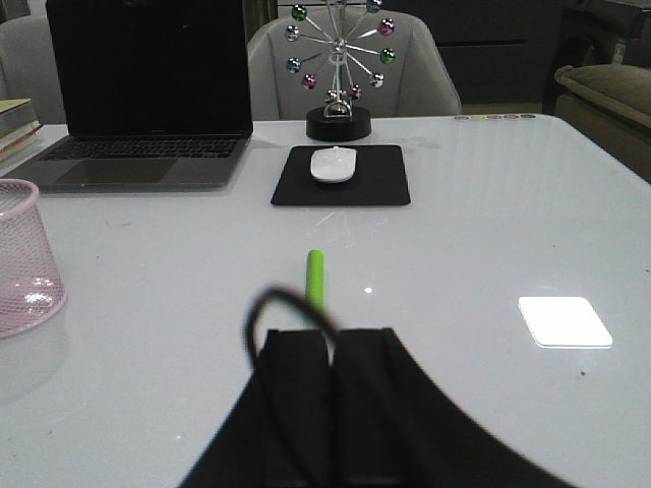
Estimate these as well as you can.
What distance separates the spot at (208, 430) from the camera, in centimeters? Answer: 30.9 centimeters.
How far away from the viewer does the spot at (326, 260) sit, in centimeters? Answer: 47.6 centimeters.
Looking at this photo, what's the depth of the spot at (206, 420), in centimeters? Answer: 31.6 centimeters.
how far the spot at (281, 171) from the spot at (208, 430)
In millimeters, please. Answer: 425 millimeters.
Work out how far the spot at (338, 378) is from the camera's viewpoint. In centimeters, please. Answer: 10.1 centimeters.
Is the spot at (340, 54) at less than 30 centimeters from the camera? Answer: No.
